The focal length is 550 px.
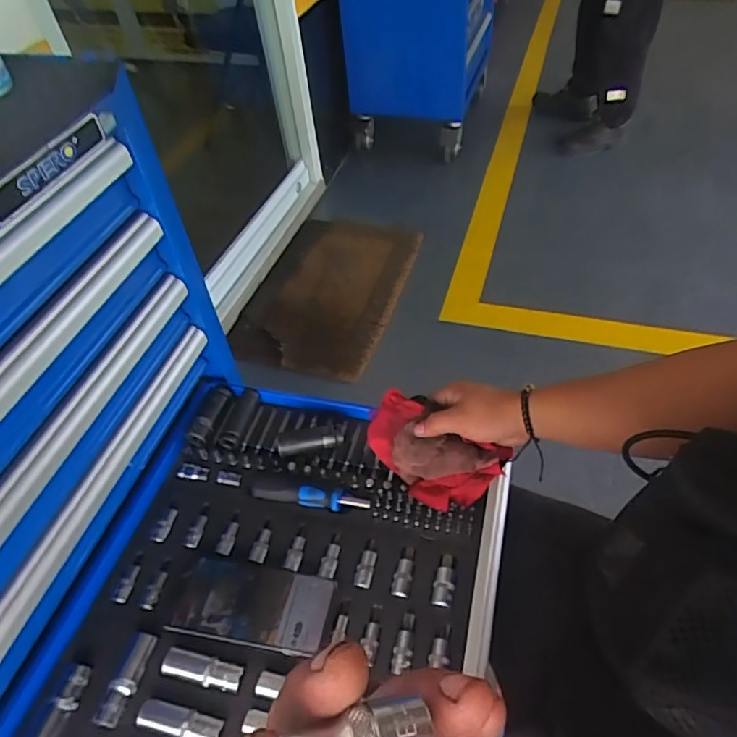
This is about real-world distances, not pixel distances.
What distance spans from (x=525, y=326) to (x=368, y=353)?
445 mm

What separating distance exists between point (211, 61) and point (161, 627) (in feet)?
8.631

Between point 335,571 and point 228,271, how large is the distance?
50.42 inches

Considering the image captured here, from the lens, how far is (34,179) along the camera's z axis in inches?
16.70

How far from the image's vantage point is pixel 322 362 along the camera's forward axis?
4.990ft

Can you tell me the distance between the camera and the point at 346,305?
1705mm

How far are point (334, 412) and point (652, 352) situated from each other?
106.6cm

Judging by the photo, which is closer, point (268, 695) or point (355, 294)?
point (268, 695)

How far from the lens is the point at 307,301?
68.97 inches

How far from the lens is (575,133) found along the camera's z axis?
2066 mm

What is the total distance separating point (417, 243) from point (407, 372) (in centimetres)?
56.7

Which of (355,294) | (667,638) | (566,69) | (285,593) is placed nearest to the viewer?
(667,638)

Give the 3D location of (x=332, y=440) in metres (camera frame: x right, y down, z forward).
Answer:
(-0.043, 0.087, 0.668)

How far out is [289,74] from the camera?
7.109ft

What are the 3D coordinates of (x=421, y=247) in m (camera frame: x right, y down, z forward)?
(0.180, -0.407, 1.853)

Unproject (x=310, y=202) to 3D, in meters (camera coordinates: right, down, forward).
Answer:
(-0.214, -0.613, 2.052)

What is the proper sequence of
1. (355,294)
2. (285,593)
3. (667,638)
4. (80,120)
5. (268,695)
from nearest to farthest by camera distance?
1. (667,638)
2. (80,120)
3. (268,695)
4. (285,593)
5. (355,294)

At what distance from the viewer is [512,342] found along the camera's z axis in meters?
1.519

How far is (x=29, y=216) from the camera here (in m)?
0.432

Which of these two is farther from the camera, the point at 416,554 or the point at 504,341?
the point at 504,341

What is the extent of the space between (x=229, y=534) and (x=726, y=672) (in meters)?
0.511

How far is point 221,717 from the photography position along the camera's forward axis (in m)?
0.502

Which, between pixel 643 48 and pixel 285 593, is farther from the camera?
pixel 643 48
